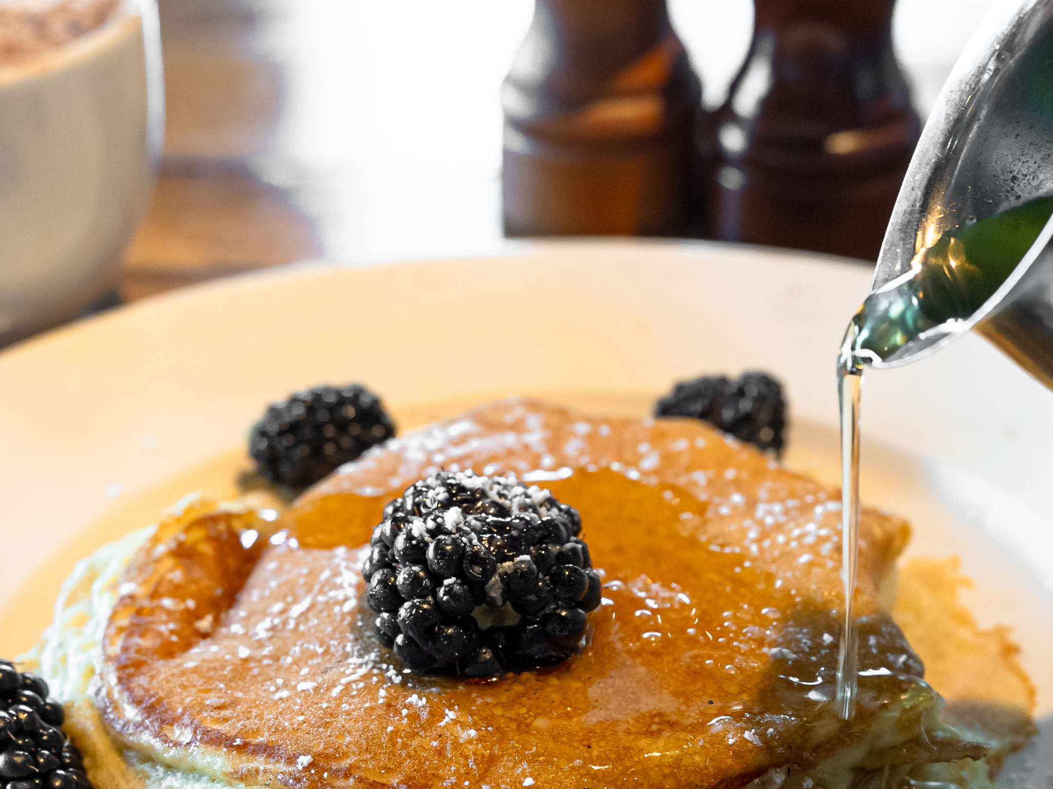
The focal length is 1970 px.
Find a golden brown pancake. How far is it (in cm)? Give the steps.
Position in the image: (510, 745)
Opposite edges: (56, 681), (915, 681)
Apparent size = 915 - 56 = 859 px
True size: about 9.8 cm
Distance = focal length * true size / apparent size = 1970 * 9.8 / 859 = 22.5 cm
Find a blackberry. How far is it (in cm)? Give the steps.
Position in the image: (480, 575)
Opposite edges: (364, 561), (601, 594)
Apparent size = sqrt((601 - 364)^2 + (594 - 561)^2) = 239 px
True size: about 2.6 cm
Distance = focal length * true size / apparent size = 1970 * 2.6 / 239 = 21.4 cm
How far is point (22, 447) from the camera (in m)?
0.29
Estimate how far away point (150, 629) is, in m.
0.24
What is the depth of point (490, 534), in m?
0.22
